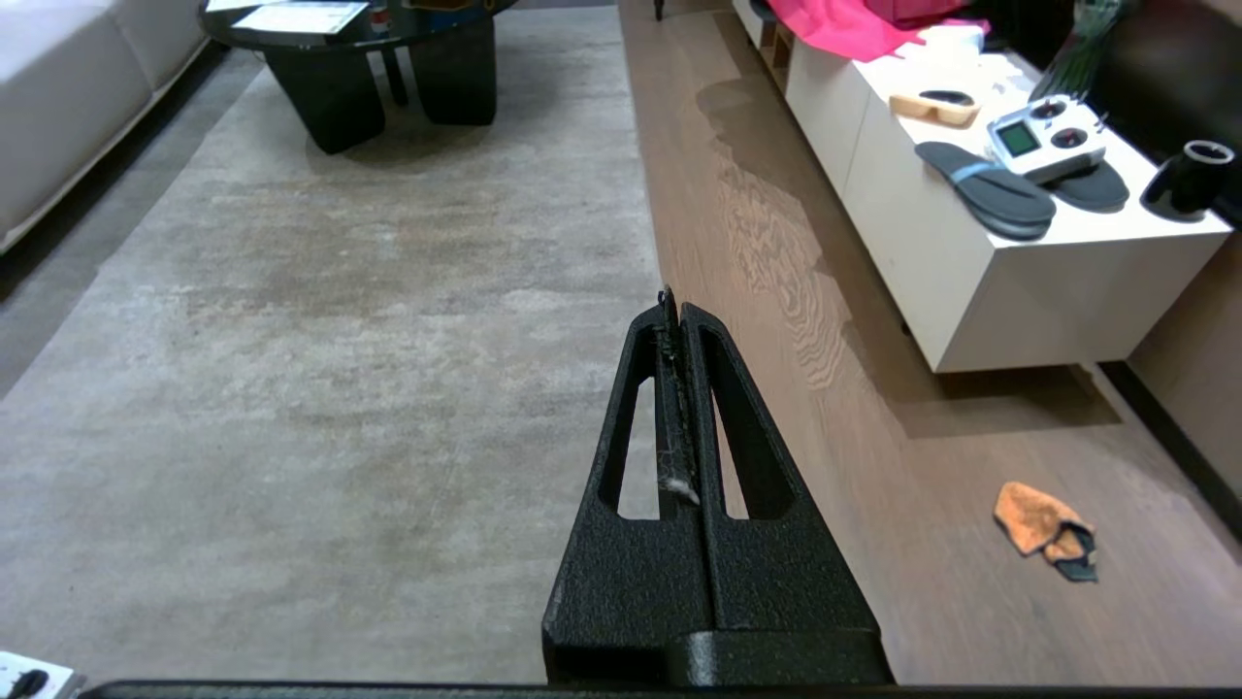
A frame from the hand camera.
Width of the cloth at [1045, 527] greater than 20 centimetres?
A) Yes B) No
B) No
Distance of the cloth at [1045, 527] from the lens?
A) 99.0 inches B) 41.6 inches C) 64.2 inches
B) 41.6 inches
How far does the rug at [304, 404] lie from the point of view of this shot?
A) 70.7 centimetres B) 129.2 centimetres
B) 129.2 centimetres
